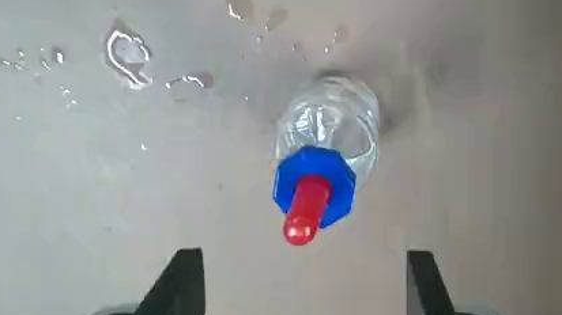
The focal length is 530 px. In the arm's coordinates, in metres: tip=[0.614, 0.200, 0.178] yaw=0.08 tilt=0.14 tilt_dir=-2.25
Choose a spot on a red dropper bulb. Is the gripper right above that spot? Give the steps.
Red dropper bulb: at (306, 212)
Going straight down, the gripper lands at: (332, 179)
Gap right in the image ≈ -0.007 m
Gap up in the image ≈ -0.005 m
Image right, in the arm's axes = (cos(yaw), sin(yaw)) = (cos(0.08), sin(0.08)) = (0.997, 0.080)
Image up, in the arm's axes = (-sin(yaw), cos(yaw)) = (-0.080, 0.997)
Move = gap right * image right + gap up * image up = -0.007 * (0.997, 0.080) + (-0.005) * (-0.080, 0.997) = (-0.007, -0.006) m
Goal = tip + move = (0.614, 0.200) + (-0.007, -0.006) = (0.607, 0.194) m
Length of the move = sqrt((-0.007)^2 + (-0.006)^2) = 0.009 m
Lined up (within 0.02 m)? 0.009 < 0.02, so yes
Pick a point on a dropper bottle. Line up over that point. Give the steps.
Dropper bottle: at (328, 126)
Going straight down, the gripper lands at: (332, 179)
Gap right in the image ≈ -0.006 m
Gap up in the image ≈ 0.012 m
Image right, in the arm's axes = (cos(yaw), sin(yaw)) = (cos(0.08), sin(0.08)) = (0.997, 0.080)
Image up, in the arm's axes = (-sin(yaw), cos(yaw)) = (-0.080, 0.997)
Move = gap right * image right + gap up * image up = -0.006 * (0.997, 0.080) + 0.012 * (-0.080, 0.997) = (-0.007, 0.011) m
Goal = tip + move = (0.614, 0.200) + (-0.007, 0.011) = (0.607, 0.211) m
Length of the move = sqrt((-0.007)^2 + 0.011^2) = 0.013 m
Already lined up (within 0.02 m)? 0.013 < 0.02, so yes
